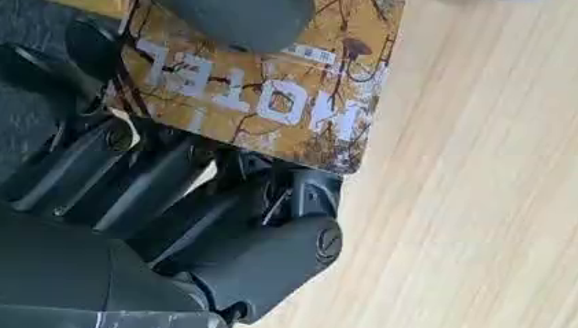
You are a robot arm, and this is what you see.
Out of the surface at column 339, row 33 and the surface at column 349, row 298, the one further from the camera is the surface at column 349, row 298.
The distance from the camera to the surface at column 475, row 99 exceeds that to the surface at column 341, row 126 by 8.5cm.
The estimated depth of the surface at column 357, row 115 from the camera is 12.2cm.
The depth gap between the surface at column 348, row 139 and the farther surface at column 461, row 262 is 11.5cm.
